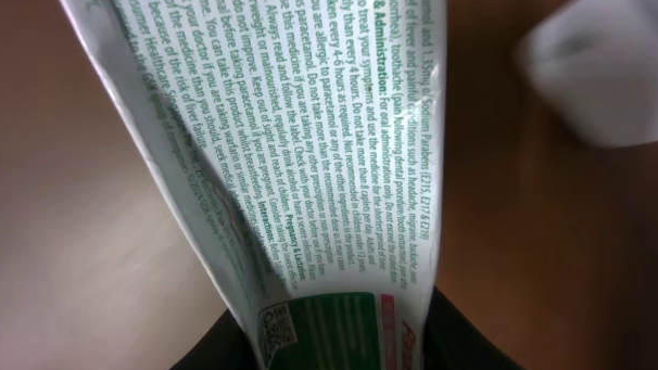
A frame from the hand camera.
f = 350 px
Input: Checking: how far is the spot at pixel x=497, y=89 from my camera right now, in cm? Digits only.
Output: 21.5
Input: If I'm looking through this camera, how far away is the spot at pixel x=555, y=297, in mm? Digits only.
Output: 222
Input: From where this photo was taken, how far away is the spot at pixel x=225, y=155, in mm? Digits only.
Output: 63
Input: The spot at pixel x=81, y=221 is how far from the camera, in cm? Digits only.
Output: 22.2
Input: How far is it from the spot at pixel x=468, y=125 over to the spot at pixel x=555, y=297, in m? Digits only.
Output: 0.123
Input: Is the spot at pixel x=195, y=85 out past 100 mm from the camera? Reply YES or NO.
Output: NO
